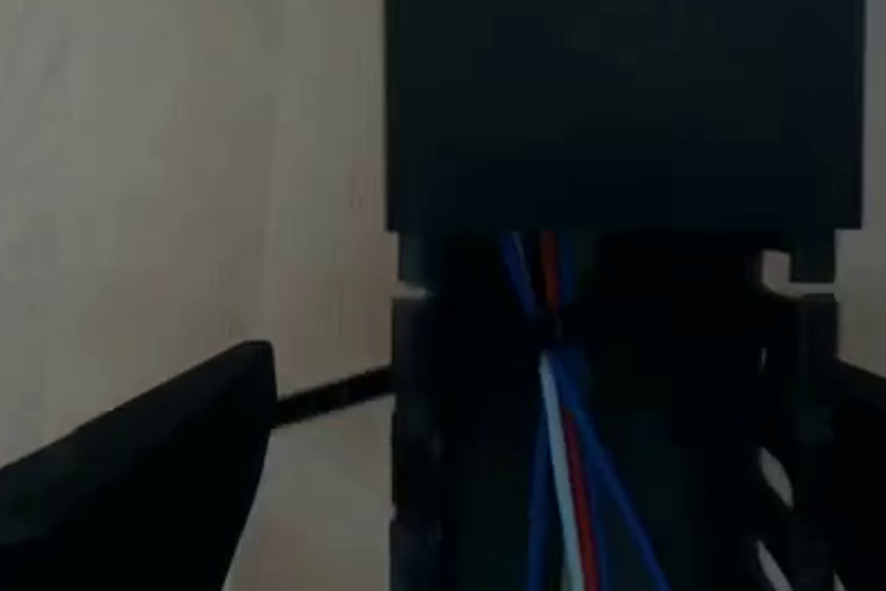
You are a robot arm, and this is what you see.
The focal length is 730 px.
- How far left or right should I steer the arm to line up with the black cover located at (625, 39)? (Unit: inches)
= 0.3 to the right
